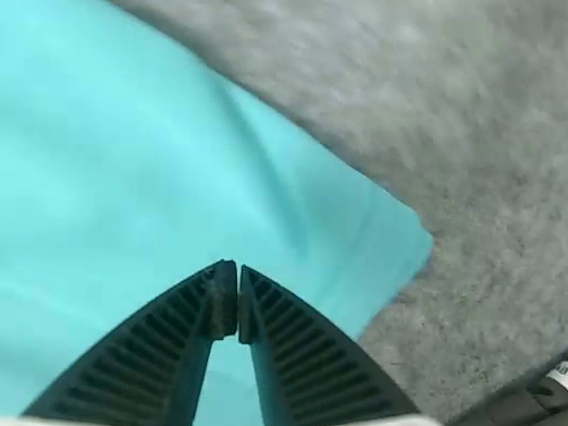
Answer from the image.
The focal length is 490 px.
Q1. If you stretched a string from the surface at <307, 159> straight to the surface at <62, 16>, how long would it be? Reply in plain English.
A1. About 8.8 centimetres, straight-line.

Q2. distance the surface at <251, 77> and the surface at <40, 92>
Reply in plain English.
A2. Roughly 6.5 centimetres in a straight line.

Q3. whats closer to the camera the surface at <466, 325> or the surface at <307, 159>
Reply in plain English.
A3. Should be the surface at <307, 159>.

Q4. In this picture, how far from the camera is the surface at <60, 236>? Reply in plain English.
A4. It's 16.5 centimetres away.

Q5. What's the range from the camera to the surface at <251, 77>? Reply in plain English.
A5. The depth is 15.9 centimetres.

